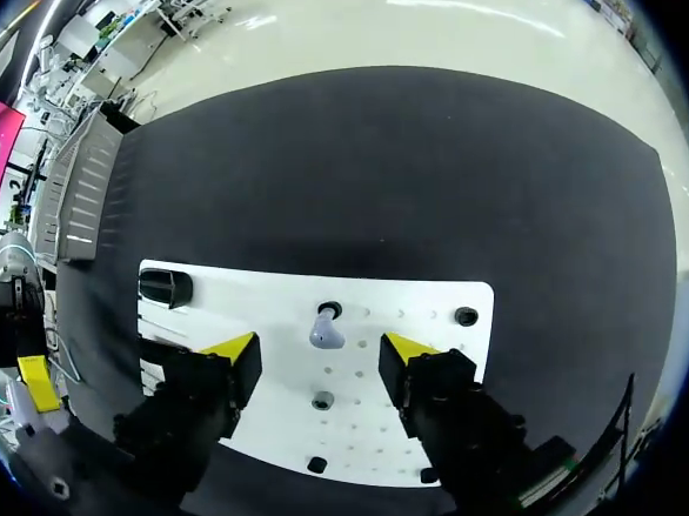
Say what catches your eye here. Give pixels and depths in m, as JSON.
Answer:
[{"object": "lavender earbud", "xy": [326, 330], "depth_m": 0.116}, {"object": "board", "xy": [260, 297], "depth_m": 0.159}]

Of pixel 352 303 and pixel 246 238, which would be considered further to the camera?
pixel 246 238

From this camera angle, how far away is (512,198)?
13.7 cm

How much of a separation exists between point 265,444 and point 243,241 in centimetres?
16.0

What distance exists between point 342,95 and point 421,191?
0.341ft

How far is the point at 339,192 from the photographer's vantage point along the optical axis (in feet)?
0.527

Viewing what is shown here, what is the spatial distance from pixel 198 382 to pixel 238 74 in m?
1.899

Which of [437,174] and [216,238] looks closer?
[437,174]

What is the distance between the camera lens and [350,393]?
13.9cm

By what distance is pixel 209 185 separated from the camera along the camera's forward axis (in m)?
0.185

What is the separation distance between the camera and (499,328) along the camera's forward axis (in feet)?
0.424

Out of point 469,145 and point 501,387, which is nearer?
point 501,387

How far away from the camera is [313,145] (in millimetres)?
169

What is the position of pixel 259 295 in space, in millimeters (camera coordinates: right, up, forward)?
(-57, -26, 159)

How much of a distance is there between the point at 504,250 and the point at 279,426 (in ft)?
0.633

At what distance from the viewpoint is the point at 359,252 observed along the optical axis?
153 mm

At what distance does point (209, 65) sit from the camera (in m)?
1.367

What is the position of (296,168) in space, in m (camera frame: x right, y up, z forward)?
(-0.034, 0.064, 0.169)
